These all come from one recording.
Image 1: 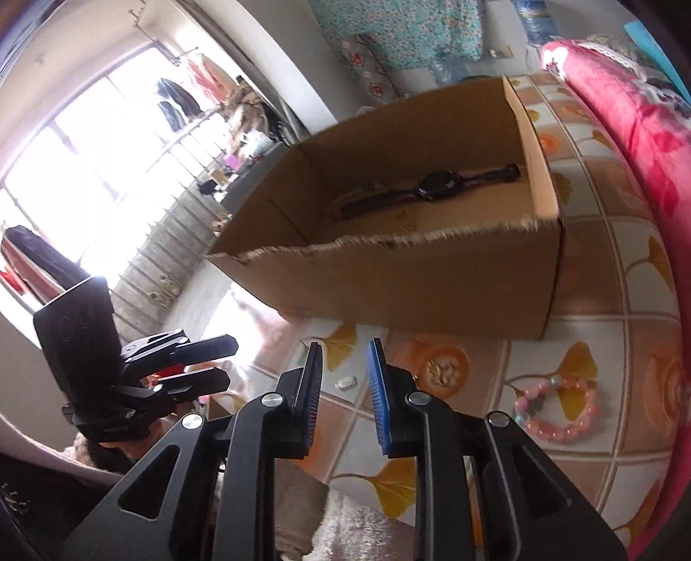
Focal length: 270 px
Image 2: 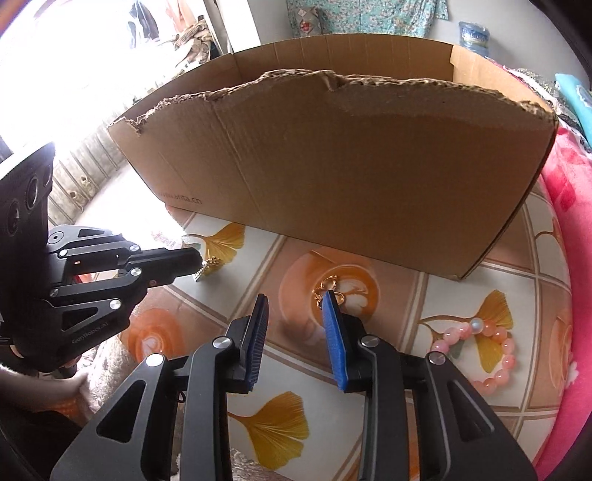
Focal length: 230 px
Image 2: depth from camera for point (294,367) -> ~4.4 inches.
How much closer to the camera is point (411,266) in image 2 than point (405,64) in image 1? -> 52.3 inches.
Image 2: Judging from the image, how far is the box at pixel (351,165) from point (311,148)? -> ~0.7 inches.
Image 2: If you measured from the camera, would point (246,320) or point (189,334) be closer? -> Point (246,320).
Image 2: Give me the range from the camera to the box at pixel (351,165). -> ~3.4 inches.
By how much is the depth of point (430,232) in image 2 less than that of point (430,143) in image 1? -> 6.9 inches.
